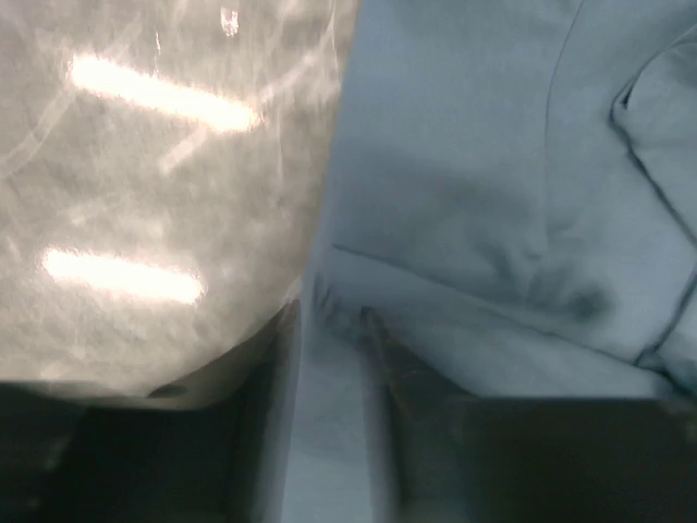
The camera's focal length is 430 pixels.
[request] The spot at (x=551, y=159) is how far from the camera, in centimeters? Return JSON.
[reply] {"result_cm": 19.3}
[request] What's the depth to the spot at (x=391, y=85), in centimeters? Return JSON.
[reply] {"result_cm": 17.9}
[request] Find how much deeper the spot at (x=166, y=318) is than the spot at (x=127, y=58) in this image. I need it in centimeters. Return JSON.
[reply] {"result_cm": 2.8}
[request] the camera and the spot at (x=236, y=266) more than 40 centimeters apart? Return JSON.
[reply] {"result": false}
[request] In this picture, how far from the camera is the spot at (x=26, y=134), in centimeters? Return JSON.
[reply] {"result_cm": 16.9}
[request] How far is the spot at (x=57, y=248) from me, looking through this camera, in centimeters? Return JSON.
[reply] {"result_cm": 18.2}
